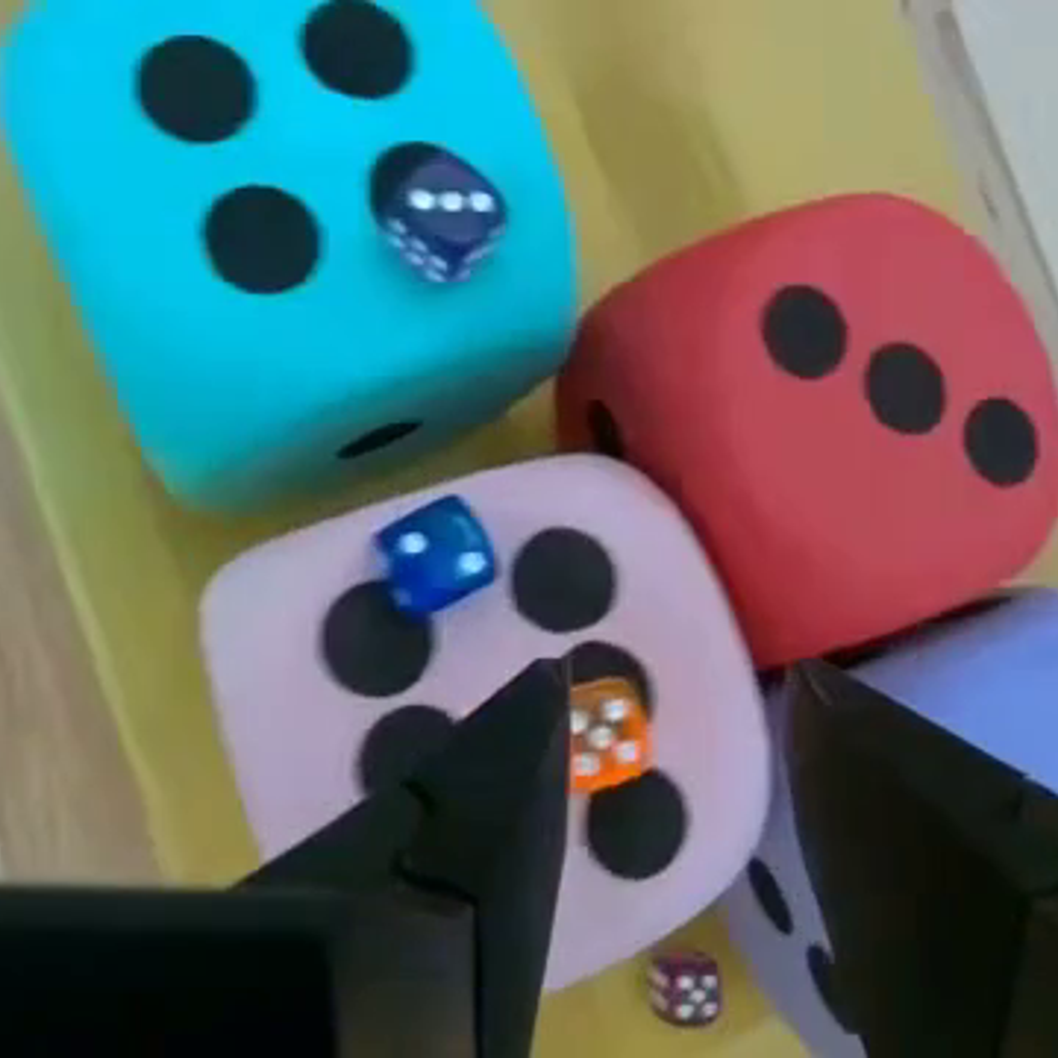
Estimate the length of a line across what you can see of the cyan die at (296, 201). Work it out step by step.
True span ~ 7.8 cm
Endpoints: (69, 287), (537, 111)
Span in the image = sqrt((537 - 69)**2 + (287 - 111)**2) = 500 px
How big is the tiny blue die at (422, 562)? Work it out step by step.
True span ~ 1.5 cm
Endpoints: (389, 579), (484, 532)
Span in the image = sqrt((484 - 389)**2 + (579 - 532)**2) = 106 px
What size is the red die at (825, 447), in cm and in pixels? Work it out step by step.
True span ~ 7.6 cm
Endpoints: (734, 231), (901, 626)
Span in the image = sqrt((901 - 734)**2 + (626 - 231)**2) = 429 px
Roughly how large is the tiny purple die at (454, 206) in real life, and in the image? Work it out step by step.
True span ~ 1.6 cm
Endpoints: (404, 257), (483, 178)
Span in the image = sqrt((483 - 404)**2 + (257 - 178)**2) = 112 px
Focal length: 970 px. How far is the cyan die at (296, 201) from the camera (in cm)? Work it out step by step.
Distance from the camera = focal length * true span / span in the image = 970 * 7.8 / 500 = 15.1 cm
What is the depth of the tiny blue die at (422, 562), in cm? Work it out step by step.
Distance from the camera = focal length * true span / span in the image = 970 * 1.5 / 106 = 13.7 cm
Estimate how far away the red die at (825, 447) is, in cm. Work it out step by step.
Distance from the camera = focal length * true span / span in the image = 970 * 7.6 / 429 = 17.2 cm
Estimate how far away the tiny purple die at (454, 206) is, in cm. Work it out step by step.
Distance from the camera = focal length * true span / span in the image = 970 * 1.6 / 112 = 13.9 cm
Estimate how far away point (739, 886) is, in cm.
20.7
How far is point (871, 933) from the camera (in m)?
0.081
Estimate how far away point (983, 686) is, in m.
0.170
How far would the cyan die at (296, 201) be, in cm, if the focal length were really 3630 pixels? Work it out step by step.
Distance from the camera = focal length * true span / span in the image = 3630 * 7.8 / 500 = 56.6 cm
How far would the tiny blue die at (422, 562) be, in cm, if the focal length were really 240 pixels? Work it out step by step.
Distance from the camera = focal length * true span / span in the image = 240 * 1.5 / 106 = 3.4 cm
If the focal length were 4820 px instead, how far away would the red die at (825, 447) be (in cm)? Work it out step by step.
Distance from the camera = focal length * true span / span in the image = 4820 * 7.6 / 429 = 85.4 cm
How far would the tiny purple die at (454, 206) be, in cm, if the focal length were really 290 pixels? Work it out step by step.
Distance from the camera = focal length * true span / span in the image = 290 * 1.6 / 112 = 4.1 cm
